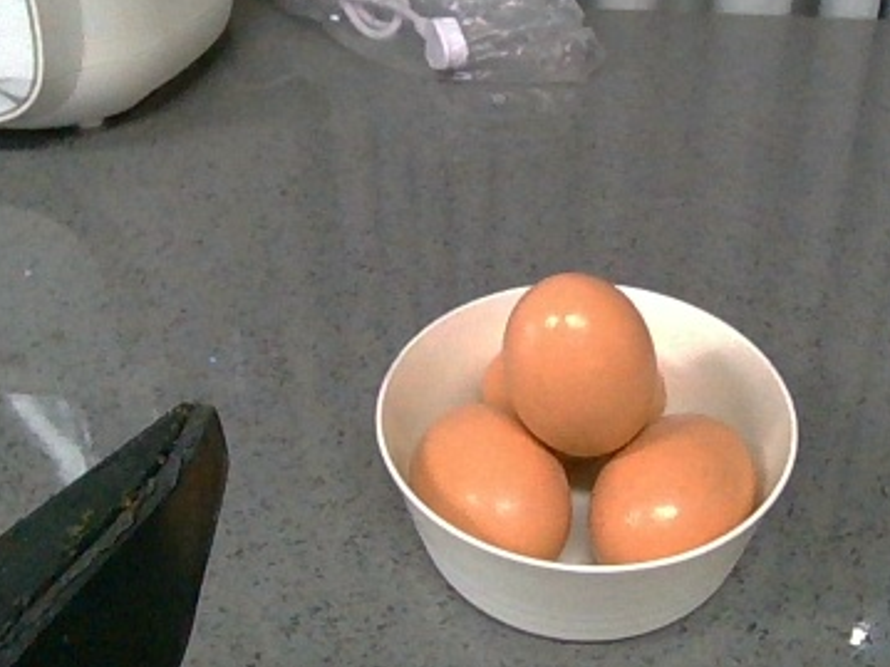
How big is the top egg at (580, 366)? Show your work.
True span ≈ 5.0 cm
Opposite edges: (572, 273), (588, 455)
Span in pixels = √((588 − 572)² + (455 − 273)²) = 183 px
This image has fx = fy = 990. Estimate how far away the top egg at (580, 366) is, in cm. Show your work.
Depth = focal length × true span / span in pixels = 990 × 5.0 / 183 = 27.0 cm
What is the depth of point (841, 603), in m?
0.281
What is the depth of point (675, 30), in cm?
68.9
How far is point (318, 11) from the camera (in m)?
0.674
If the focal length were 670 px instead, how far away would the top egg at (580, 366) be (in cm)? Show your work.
Depth = focal length × true span / span in pixels = 670 × 5.0 / 183 = 18.3 cm
